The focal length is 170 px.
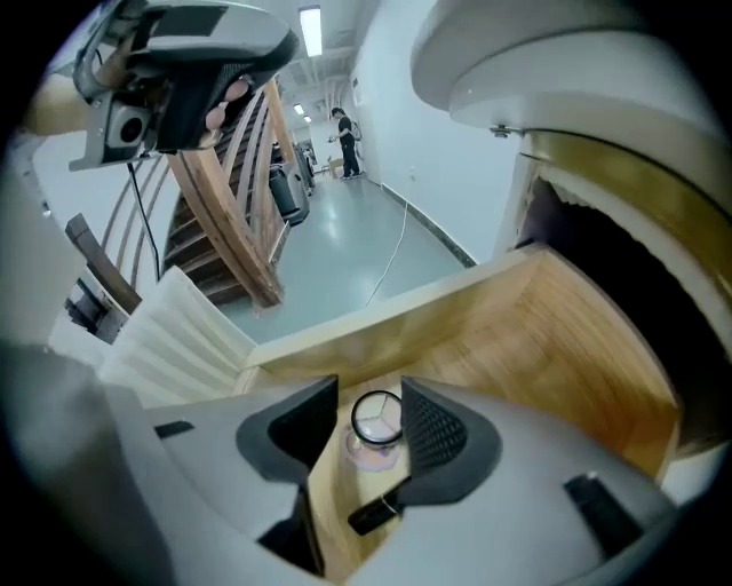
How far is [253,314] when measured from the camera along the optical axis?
3.303ft

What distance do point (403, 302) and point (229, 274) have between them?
1468mm

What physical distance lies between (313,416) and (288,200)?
2.199 metres

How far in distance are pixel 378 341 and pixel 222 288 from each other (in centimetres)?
137.2

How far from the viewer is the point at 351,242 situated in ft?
4.734

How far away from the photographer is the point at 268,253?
1236 millimetres

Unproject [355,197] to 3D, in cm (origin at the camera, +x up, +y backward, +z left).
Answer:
(141.1, -233.0, 25.2)

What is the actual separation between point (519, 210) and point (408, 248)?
118.1 centimetres

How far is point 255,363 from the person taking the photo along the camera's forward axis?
0.097 metres

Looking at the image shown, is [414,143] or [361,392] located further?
[414,143]

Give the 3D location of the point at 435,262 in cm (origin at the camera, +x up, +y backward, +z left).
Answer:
(21.3, -113.1, -42.9)

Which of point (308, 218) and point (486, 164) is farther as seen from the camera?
point (308, 218)

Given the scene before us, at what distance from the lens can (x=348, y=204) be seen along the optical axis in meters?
2.135

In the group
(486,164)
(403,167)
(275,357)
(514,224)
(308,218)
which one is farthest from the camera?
(308,218)

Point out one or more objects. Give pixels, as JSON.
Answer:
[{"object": "small makeup jar", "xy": [375, 425]}, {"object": "drawer", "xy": [536, 332]}]

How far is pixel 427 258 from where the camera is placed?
1.171m

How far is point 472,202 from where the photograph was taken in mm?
795

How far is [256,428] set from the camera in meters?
0.046
